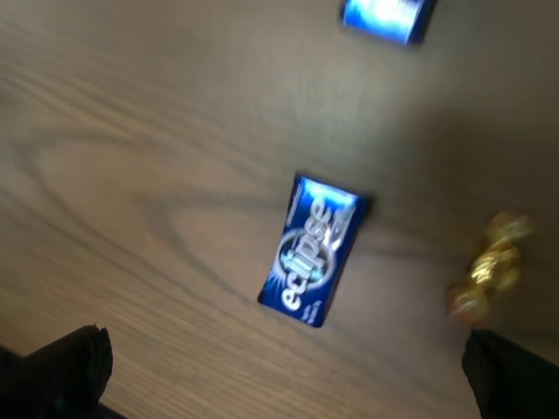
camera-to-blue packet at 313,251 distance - 0.19 m
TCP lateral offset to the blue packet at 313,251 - Right 0.01 m
